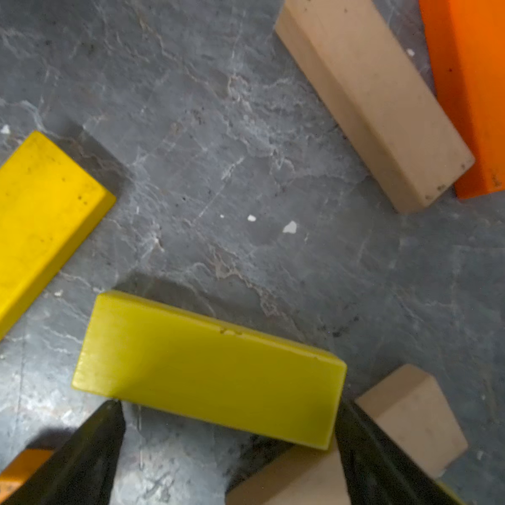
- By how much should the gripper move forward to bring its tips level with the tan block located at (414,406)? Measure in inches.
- Roughly 0.3 inches.
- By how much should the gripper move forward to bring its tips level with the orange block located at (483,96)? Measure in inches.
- Roughly 2.4 inches.
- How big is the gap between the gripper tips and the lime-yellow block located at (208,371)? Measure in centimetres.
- Roughly 1.7 centimetres.
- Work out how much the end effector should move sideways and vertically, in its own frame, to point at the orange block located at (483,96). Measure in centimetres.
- Right by 9.6 centimetres; up by 9.0 centimetres.
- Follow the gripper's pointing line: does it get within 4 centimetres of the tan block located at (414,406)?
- Nope.
